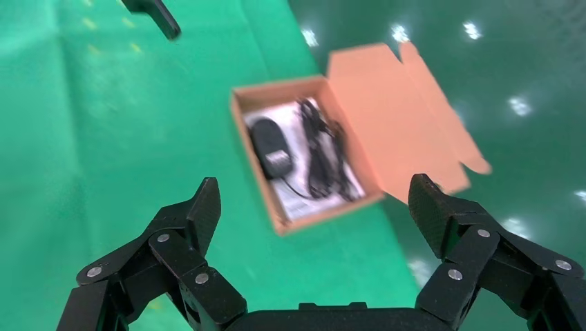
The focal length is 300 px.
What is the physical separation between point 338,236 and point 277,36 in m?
0.402

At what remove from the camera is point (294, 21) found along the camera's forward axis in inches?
24.80

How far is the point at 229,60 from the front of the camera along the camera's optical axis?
1.771 feet

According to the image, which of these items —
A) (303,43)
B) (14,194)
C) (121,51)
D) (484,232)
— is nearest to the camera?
(484,232)

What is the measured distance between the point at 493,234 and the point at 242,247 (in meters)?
0.380

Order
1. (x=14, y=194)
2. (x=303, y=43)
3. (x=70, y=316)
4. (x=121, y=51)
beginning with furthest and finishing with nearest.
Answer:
(x=303, y=43), (x=121, y=51), (x=14, y=194), (x=70, y=316)

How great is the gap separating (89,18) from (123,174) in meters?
0.264

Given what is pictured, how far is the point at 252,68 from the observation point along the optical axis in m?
0.551

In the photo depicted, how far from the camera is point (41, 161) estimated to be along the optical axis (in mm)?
380

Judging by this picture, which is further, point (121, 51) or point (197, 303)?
point (121, 51)

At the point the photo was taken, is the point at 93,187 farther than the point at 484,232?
Yes

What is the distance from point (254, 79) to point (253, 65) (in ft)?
0.099

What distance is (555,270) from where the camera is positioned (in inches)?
3.37

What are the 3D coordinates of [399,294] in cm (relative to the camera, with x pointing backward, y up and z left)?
(-50.7, -21.2, -17.7)

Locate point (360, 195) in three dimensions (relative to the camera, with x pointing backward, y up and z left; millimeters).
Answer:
(-505, -45, -110)

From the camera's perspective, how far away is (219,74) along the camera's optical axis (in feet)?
1.713

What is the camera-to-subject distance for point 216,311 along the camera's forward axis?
0.235 feet

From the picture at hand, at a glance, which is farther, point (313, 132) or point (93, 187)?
point (313, 132)

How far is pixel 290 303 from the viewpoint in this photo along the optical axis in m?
0.436

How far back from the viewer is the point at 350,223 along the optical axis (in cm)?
51.3

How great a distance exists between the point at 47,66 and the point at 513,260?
0.555 meters

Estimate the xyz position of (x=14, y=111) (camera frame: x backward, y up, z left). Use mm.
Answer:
(-386, 74, 362)

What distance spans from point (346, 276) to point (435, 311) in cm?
43.8
